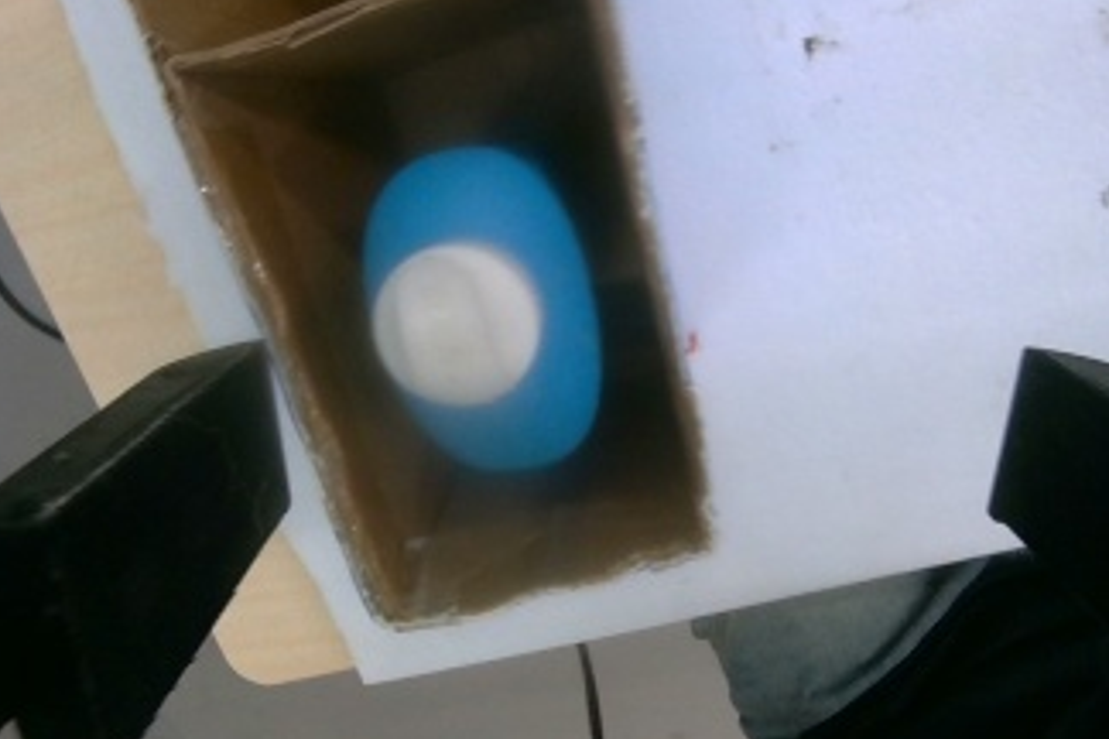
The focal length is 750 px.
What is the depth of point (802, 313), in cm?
33.7
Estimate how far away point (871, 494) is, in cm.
36.1
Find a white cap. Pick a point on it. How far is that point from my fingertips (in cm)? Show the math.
Where the fingertips would meet: at (625, 395), depth ≈ 11.4 cm
White cap: at (456, 306), depth ≈ 13.9 cm
Forward = object depth − fingertip depth = 13.9 − 11.4 = 2.5 cm
Right of the fingertips ≈ -2.9 cm
Down from the fingertips ≈ -1.5 cm
Straight-line distance = √(forward² + right² + down²) = √(2.5² + (-2.9)² + (-1.5)²) = 4.1 cm
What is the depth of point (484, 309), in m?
0.140
